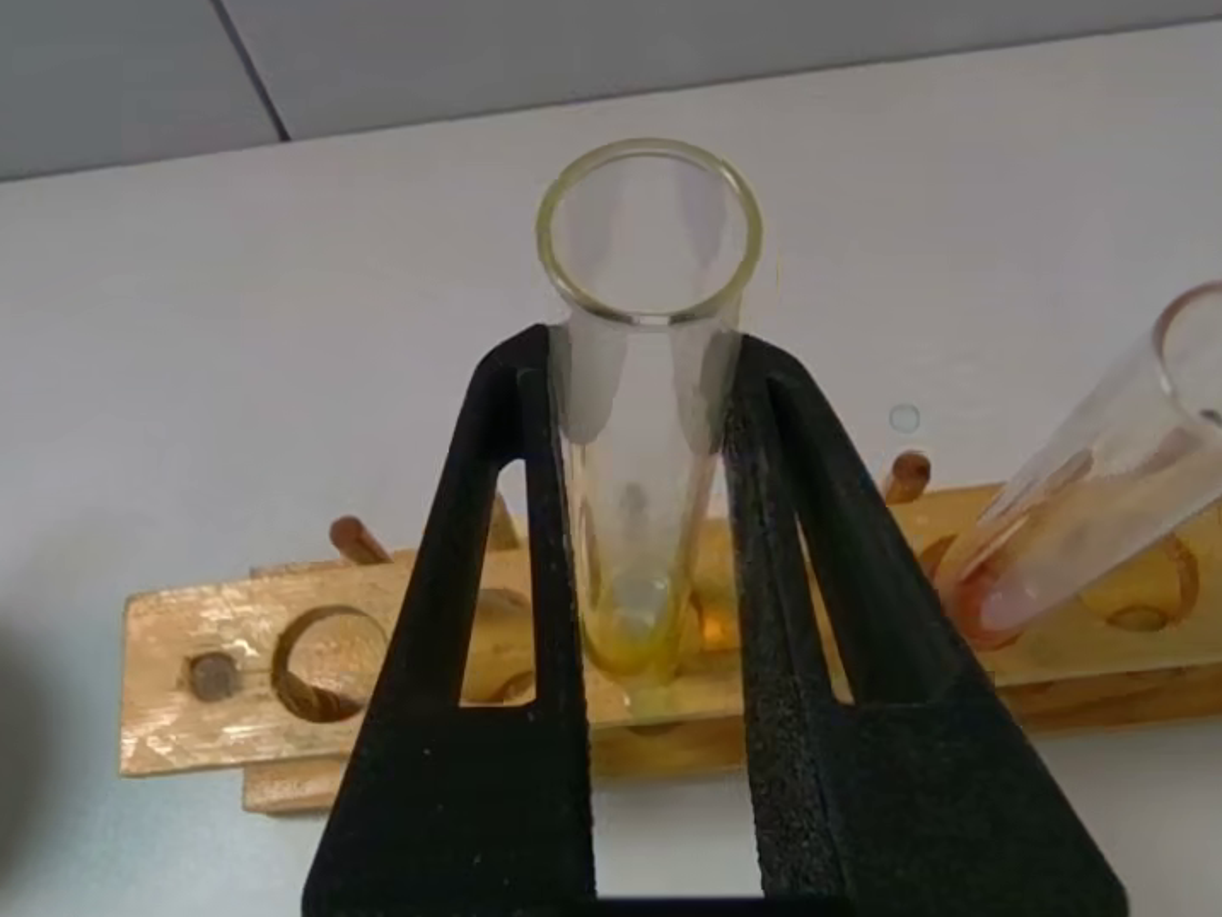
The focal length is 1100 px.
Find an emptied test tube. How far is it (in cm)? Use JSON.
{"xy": [1214, 400], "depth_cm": 11.9}
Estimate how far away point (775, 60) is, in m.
0.367
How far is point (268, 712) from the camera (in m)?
0.208
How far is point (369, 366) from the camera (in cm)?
34.3
